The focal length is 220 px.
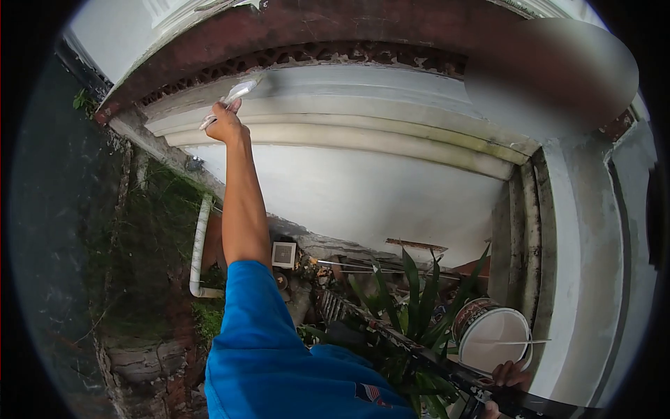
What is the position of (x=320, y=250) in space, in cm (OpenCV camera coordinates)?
(-19.8, 43.3, 274.7)

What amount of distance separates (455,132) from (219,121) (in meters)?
0.564

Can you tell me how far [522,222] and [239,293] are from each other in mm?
743

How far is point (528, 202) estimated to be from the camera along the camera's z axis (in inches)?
16.43

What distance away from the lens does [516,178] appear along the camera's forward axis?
0.506 m

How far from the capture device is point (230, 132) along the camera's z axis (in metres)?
0.354

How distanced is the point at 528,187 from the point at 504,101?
25.3cm

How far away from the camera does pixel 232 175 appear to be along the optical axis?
34.8 centimetres

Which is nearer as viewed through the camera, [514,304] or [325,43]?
[325,43]

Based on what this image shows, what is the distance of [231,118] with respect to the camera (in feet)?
1.154

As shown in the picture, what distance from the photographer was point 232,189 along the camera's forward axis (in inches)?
13.41

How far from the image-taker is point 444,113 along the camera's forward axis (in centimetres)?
43.4

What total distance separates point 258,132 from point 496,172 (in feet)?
2.893

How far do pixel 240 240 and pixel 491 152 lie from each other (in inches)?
26.19

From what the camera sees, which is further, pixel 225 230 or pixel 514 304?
pixel 514 304

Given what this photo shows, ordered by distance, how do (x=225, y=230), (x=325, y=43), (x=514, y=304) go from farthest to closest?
(x=514, y=304)
(x=325, y=43)
(x=225, y=230)

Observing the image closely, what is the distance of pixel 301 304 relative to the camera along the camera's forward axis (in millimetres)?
2812

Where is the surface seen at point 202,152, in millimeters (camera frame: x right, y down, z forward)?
(-813, -394, 1080)

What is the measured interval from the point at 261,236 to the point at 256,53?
48.1 centimetres

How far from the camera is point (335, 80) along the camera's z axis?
45.5cm

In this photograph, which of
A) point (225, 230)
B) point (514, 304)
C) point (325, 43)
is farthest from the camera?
point (514, 304)

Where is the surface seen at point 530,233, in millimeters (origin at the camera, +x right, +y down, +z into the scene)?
(519, 46, 392)
